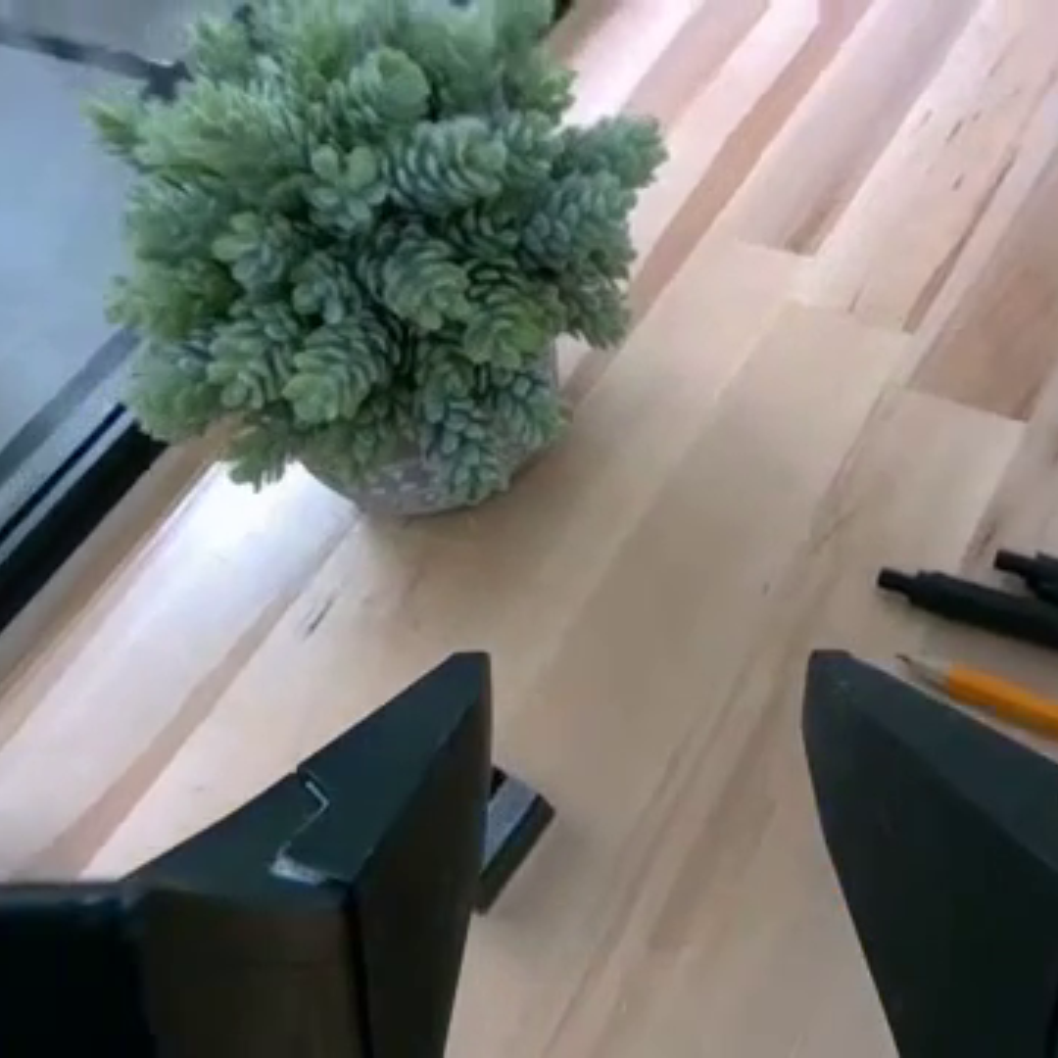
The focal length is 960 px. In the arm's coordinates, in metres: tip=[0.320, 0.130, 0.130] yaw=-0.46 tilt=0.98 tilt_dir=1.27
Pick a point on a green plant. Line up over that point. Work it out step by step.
Green plant: at (368, 251)
Spot straight below the gripper: (763, 953)
Gap right in the picture ≈ -0.068 m
Gap up in the picture ≈ 0.135 m
Picture right, in the arm's axes = (cos(yaw), sin(yaw)) = (cos(-0.46), sin(-0.46)) = (0.896, -0.444)
Picture up, in the arm's axes = (-sin(yaw), cos(yaw)) = (0.444, 0.896)
Move = gap right × picture right + gap up × picture up = -0.068 × (0.896, -0.444) + 0.135 × (0.444, 0.896) = (-0.001, 0.151) m
Goal = tip + move = (0.320, 0.130) + (-0.001, 0.151) = (0.319, 0.281) m
Distance to move = √((-0.001)² + 0.151²) = 0.151 m
Lined up to begin with (within 0.02 m)? 0.151 ≥ 0.02, so no
